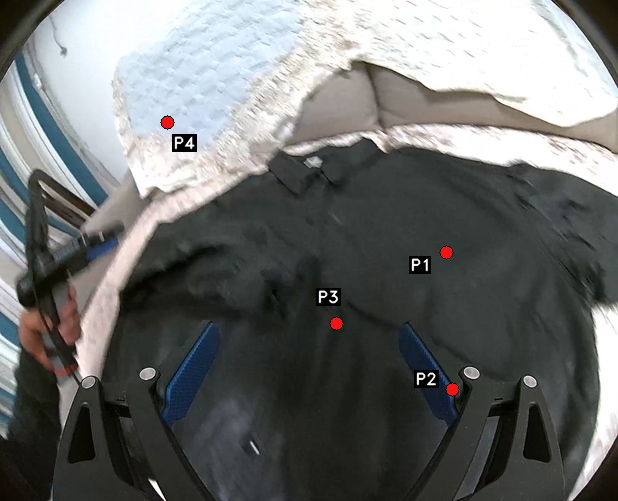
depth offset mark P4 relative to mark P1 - 22.2 cm.
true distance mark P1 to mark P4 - 61.2 cm.
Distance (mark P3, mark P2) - 15.6 cm.
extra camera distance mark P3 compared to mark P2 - 15.3 cm.
